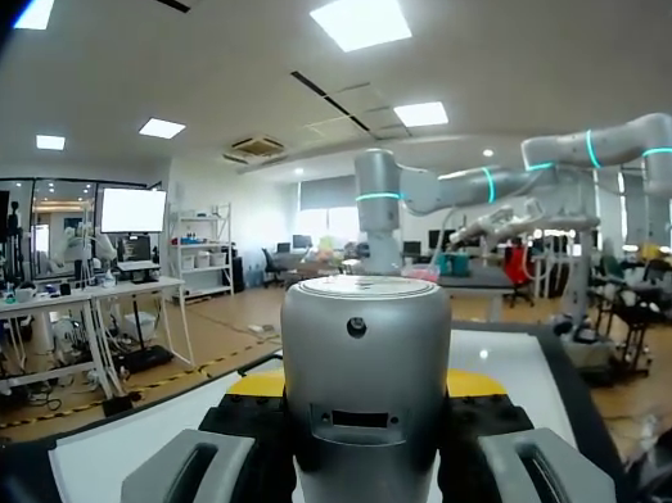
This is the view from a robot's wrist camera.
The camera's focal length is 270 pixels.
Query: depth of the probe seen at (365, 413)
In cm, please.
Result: About 6.5 centimeters.
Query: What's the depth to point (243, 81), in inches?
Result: I'd say 90.0 inches.
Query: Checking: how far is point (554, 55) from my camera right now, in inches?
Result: Estimated at 50.6 inches.
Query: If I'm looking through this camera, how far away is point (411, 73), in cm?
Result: Around 217.8 centimeters.
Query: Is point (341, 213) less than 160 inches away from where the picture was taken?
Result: no
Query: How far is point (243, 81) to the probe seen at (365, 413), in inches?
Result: approx 118.7 inches
